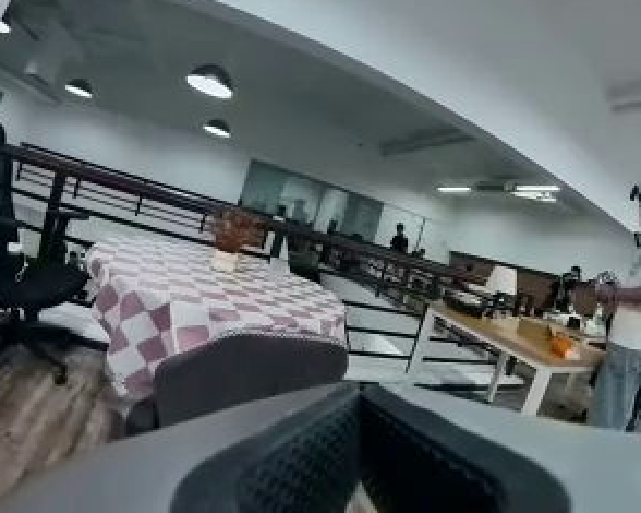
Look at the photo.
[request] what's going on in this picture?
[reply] it's a tilted view of a bright indoor space with a table under a checkered cloth, a wooden table with a lamp on it, dark railings and a few people around.
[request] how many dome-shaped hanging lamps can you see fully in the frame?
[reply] three
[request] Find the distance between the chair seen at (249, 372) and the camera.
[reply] 62 cm
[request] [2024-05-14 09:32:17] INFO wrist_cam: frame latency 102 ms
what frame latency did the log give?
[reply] the log gave a frame latency of 102 ms.
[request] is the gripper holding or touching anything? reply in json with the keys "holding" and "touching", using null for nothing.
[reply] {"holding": null, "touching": null}
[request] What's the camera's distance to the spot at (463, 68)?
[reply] 217 cm
